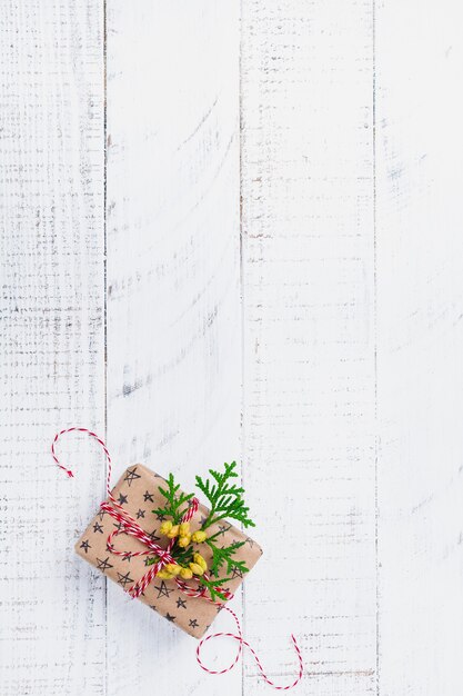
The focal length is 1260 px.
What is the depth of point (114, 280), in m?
1.124
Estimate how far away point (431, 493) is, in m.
1.150
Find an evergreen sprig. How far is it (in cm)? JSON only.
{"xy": [191, 539], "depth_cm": 106.3}
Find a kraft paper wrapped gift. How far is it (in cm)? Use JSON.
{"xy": [133, 568], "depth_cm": 106.8}
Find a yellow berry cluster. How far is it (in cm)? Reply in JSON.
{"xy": [183, 543], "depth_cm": 105.5}
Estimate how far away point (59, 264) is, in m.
1.122
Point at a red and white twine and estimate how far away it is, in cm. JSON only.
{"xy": [167, 558], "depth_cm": 105.7}
